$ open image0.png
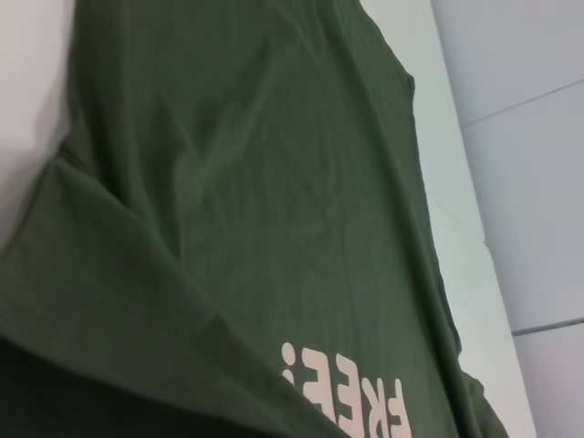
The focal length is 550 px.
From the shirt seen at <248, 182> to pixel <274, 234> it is 0.037 metres.
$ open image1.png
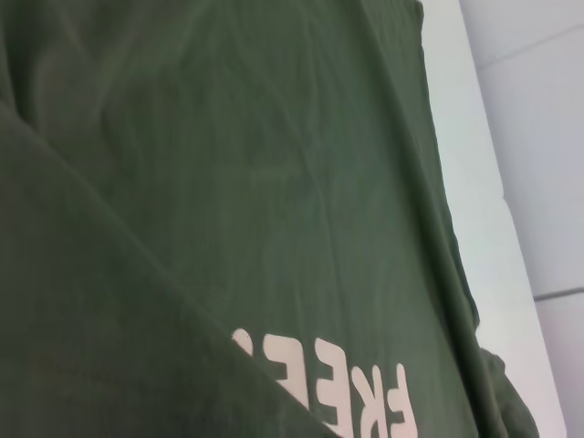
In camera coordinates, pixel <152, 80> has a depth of 0.229 metres.
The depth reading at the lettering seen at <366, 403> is 0.305 metres.
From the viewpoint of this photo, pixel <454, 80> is 0.725 metres away.
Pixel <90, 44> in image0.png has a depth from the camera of 0.263 metres.
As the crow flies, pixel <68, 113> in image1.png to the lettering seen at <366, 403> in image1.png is 0.214 metres.
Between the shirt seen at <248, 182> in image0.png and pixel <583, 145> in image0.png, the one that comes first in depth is the shirt seen at <248, 182> in image0.png.
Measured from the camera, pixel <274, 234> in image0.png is 0.352 metres away.
